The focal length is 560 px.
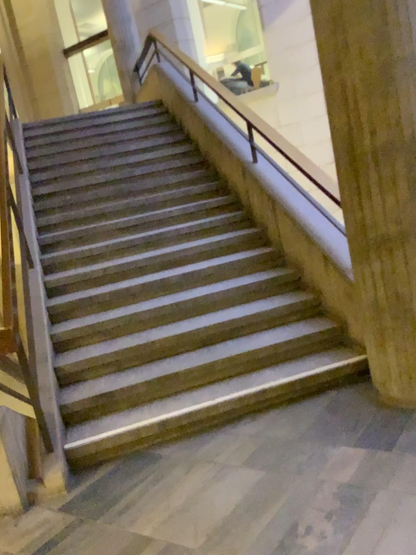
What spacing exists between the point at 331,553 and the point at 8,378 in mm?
2039

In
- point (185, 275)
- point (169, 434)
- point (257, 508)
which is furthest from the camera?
point (185, 275)

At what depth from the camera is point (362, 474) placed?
99.0 inches

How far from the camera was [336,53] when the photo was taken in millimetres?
2814

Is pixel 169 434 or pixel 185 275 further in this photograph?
pixel 185 275

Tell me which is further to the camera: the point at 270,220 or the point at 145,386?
the point at 270,220

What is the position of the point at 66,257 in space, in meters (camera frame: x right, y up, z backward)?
(-1.21, 0.17, -4.81)

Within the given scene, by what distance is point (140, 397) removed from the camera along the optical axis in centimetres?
359

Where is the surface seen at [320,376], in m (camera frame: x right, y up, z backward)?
(0.71, -0.63, -3.51)

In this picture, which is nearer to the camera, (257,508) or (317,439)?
(257,508)

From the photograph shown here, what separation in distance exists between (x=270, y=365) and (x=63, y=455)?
55.5 inches

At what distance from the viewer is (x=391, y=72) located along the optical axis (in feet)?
8.94

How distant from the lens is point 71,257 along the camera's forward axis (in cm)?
483

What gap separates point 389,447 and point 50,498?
68.4 inches

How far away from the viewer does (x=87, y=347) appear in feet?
12.9

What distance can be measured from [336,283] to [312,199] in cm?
76

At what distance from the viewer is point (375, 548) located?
6.65 feet

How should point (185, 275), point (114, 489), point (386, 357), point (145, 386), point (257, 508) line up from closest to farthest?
point (257, 508), point (114, 489), point (386, 357), point (145, 386), point (185, 275)

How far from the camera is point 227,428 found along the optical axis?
3.29m

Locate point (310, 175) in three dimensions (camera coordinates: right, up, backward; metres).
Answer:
(0.73, 0.73, -3.99)

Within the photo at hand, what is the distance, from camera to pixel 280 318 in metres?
4.09

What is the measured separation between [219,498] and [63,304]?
2.22 m

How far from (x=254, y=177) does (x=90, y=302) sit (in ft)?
5.95
